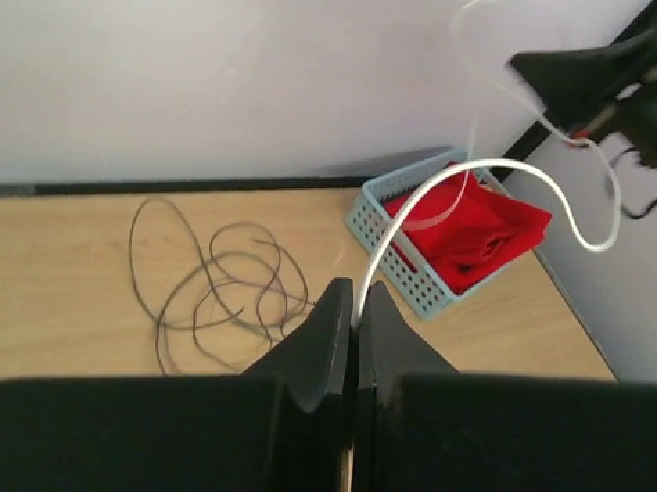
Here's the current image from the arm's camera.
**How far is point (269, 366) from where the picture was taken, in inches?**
3.4 inches.

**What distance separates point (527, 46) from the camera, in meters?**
0.791 meters.

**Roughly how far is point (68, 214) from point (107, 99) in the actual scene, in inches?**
5.4 inches.

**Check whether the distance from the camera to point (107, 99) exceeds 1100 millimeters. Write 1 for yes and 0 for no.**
0

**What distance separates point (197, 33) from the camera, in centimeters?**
55.9 centimeters.

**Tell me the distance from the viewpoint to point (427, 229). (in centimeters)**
81.5 centimeters.

